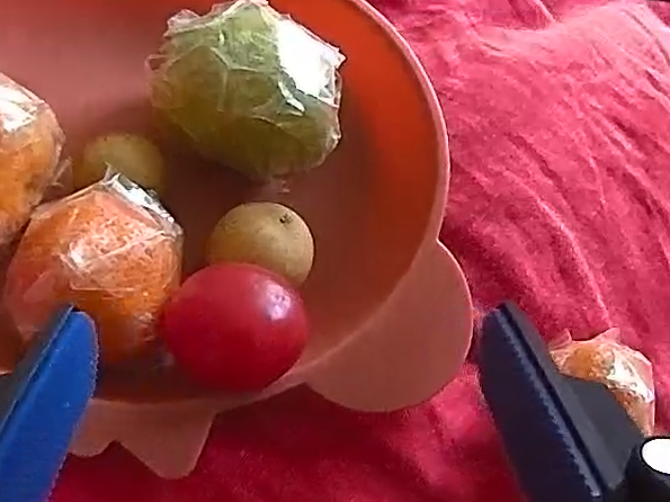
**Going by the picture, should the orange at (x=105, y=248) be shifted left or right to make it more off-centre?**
Left.

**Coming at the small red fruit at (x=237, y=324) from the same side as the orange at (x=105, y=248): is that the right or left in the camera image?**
Left.

